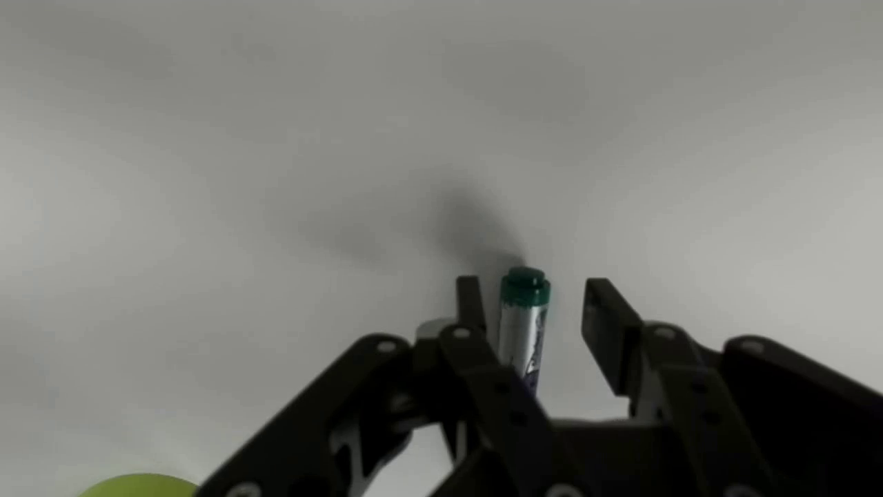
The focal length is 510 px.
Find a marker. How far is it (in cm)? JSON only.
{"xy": [523, 324], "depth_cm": 19.3}
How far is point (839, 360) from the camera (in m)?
0.23
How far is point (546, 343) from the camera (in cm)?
21.7
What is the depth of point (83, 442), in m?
0.22
